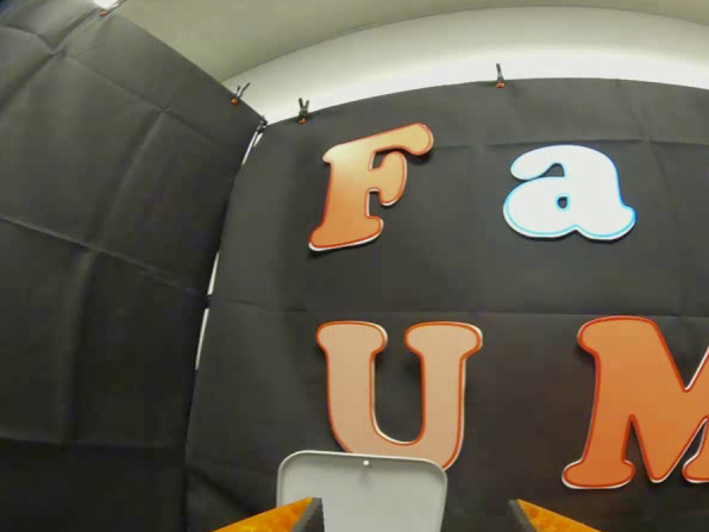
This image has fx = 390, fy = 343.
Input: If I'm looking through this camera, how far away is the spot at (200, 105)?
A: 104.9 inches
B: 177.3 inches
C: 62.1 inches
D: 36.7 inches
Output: D
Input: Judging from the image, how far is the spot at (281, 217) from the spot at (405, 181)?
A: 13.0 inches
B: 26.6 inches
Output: A
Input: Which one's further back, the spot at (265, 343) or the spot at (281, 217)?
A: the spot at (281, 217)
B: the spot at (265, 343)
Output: A
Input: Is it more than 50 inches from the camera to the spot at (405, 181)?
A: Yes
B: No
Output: B
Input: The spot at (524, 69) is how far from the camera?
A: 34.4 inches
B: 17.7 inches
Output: A
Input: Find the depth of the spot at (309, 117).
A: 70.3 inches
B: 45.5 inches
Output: B
